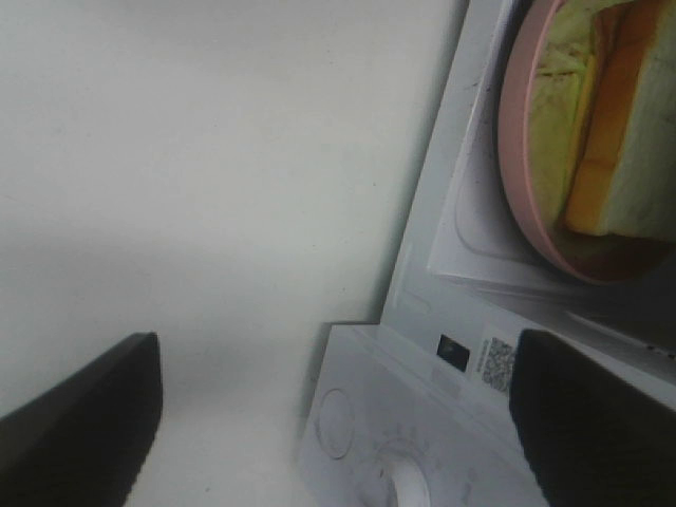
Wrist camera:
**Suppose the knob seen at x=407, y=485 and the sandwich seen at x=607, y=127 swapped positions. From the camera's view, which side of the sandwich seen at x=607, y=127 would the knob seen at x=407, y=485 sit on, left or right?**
right

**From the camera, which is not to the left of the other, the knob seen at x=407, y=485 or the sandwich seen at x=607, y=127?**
the sandwich

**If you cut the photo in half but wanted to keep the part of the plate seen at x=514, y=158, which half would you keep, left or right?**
right

